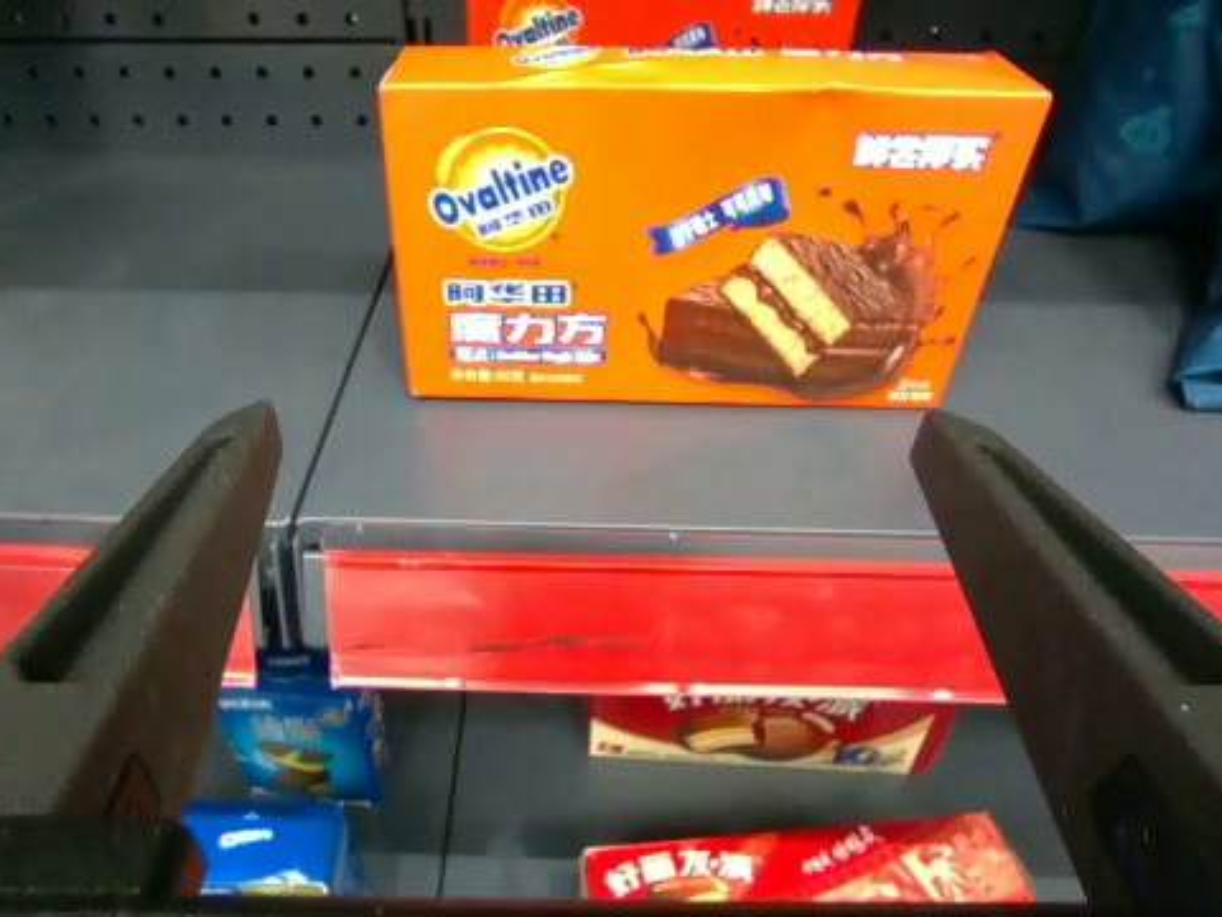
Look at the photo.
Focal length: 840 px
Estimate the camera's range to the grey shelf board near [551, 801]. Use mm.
629mm

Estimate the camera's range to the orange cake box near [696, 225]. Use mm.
239mm

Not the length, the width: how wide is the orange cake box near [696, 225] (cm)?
10.5cm

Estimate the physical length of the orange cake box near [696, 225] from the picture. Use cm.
17.5cm

